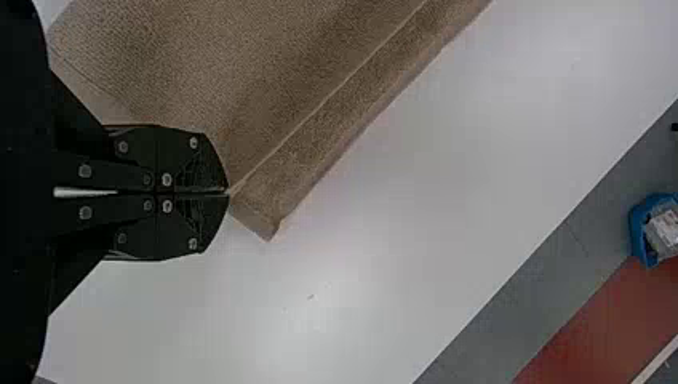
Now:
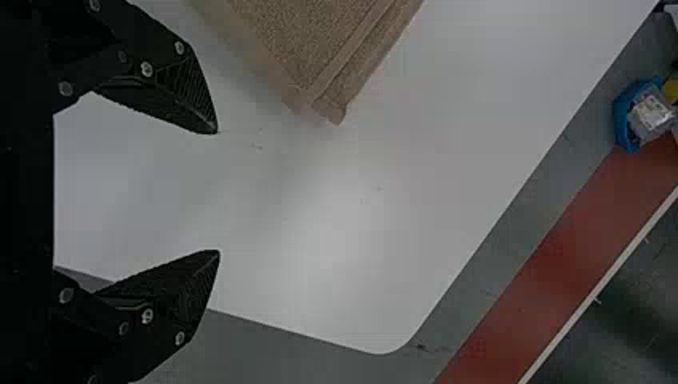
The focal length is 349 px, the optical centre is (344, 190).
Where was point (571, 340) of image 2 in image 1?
out of view
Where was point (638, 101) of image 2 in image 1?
[655, 214]
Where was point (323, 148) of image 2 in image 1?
[253, 257]
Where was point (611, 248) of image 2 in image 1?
[626, 367]
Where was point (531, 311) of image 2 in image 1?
out of view
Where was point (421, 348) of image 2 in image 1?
out of view
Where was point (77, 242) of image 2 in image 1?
out of view
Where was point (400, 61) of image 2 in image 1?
[345, 182]
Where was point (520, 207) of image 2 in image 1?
[523, 305]
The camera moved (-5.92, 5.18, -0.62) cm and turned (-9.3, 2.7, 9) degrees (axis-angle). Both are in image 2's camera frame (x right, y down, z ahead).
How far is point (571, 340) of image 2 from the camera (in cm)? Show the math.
Same point in image 1: out of view, so can't triangulate
Depth ≈ 244.3 cm
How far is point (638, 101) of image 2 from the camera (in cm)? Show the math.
Same point in image 1: (655, 214)
Lens distortion: small
With the camera's turn undone = (655, 214) rotated by (9.3, -2.7, -9) degrees = (626, 111)
Parallax in x = 626 − 638 = -12 px
Pixels from centre = 626 − 344 = 282 px
Depth = (focal length × move right − pixels from centre × move ahead) ÷ parallax = (349 × (-5.92) − 282 × (-0.62)) ÷ (-12) = (-2066.08 − (-174.84)) ÷ (-12) = -1891.24 ÷ (-12) = 157.6 cm
